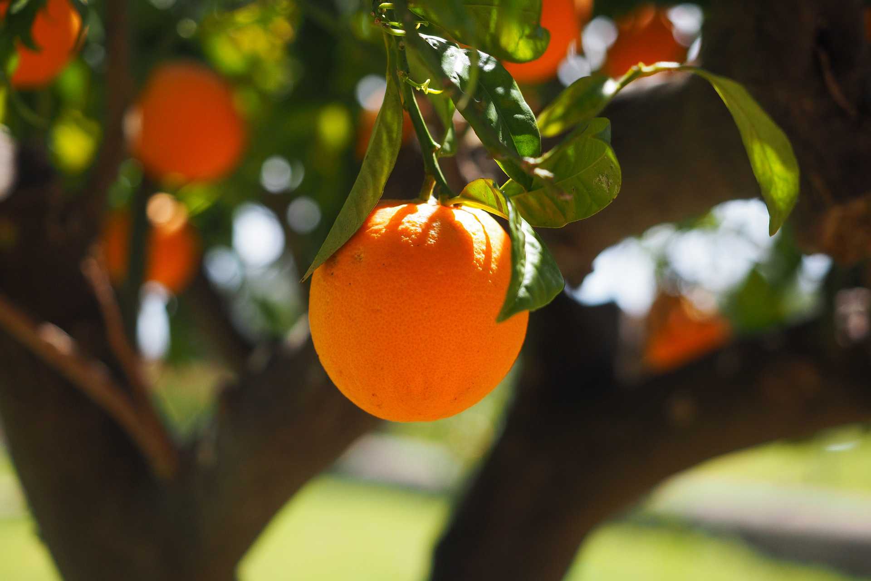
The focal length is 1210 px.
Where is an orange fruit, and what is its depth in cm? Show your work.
Location: (416, 312)
Endpoints: (374, 415), (458, 207)
Apparent size = √((458 − 374)² + (415 − 207)²) = 224 px
Real size ≈ 7.1 cm
Depth = focal length × real size / apparent size = 1210 × 7.1 / 224 = 38.4 cm
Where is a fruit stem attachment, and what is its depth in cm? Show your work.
Location: (420, 127)
Endpoints: (393, 38), (442, 199)
Apparent size = √((442 − 393)² + (199 − 38)²) = 168 px
Real size ≈ 5.4 cm
Depth = focal length × real size / apparent size = 1210 × 5.4 / 168 = 38.9 cm
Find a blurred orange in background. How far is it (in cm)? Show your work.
Location: (186, 125)
Endpoints: (167, 64), (204, 180)
Apparent size = √((204 − 167)² + (180 − 64)²) = 122 px
Real size ≈ 8.8 cm
Depth = focal length × real size / apparent size = 1210 × 8.8 / 122 = 87.3 cm
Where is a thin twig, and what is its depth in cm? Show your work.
Location: (124, 348)
Endpoints: (90, 251), (173, 455)
Apparent size = √((173 − 90)² + (455 − 251)²) = 220 px
Real size ≈ 14.8 cm
Depth = focal length × real size / apparent size = 1210 × 14.8 / 220 = 81.4 cm
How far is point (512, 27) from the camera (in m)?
0.36
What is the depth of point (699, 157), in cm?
60.3
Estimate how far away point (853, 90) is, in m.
0.52
